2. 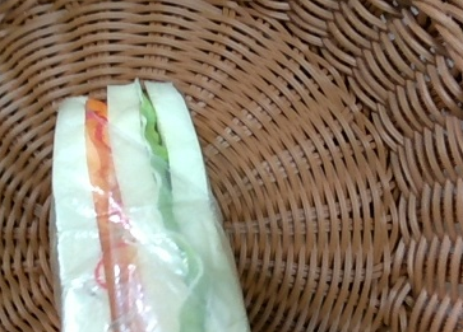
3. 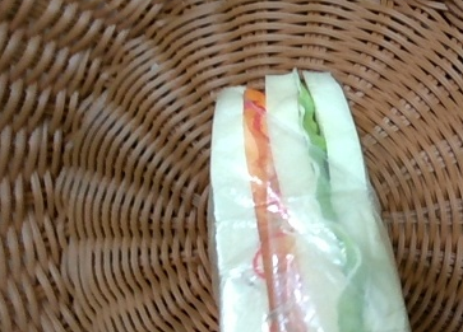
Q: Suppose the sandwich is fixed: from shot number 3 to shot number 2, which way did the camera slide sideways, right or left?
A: right
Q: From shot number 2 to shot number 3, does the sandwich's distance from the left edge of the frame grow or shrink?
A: grow
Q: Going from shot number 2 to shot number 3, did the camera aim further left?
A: yes
